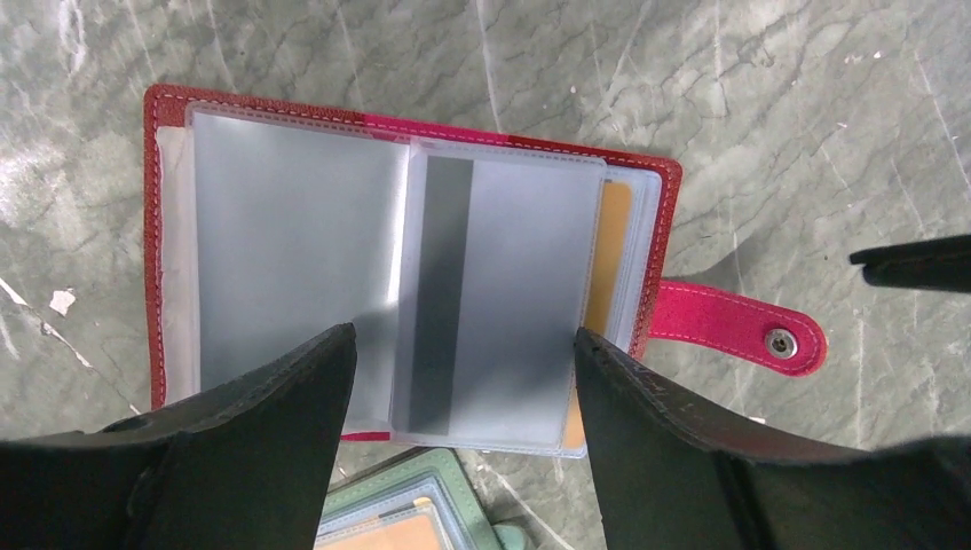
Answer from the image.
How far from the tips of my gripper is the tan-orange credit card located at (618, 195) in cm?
6 cm

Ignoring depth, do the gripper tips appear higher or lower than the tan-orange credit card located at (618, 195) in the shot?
lower

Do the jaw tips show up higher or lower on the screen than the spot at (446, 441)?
higher

